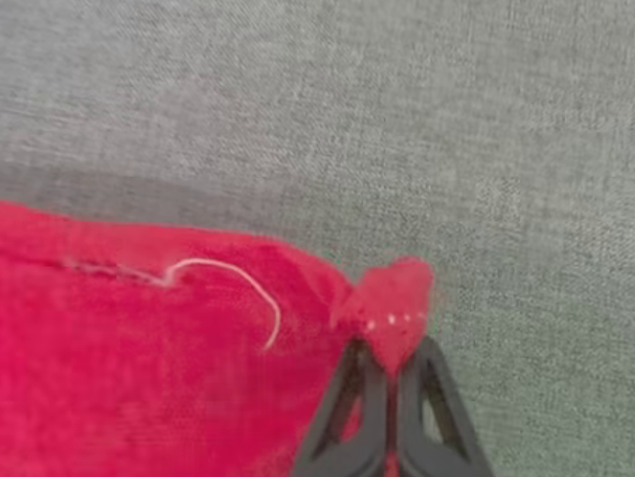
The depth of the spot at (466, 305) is 6.0 in.
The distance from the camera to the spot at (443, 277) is 6.1 in.
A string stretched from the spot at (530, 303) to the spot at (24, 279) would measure 4.3 in.
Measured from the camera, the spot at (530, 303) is 6.0 in away.
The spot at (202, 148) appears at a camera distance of 6.5 in.
